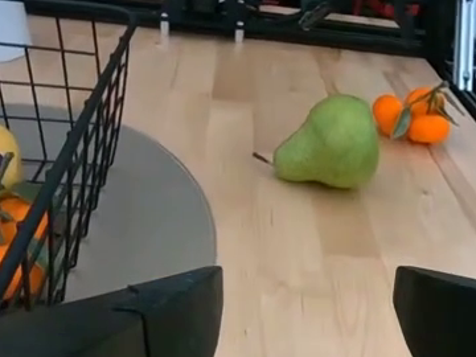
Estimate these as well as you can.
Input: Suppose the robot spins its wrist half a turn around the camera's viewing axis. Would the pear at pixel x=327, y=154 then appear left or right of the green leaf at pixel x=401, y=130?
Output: right
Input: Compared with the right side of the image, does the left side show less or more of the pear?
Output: less
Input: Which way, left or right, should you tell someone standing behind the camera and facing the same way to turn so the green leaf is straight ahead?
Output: right
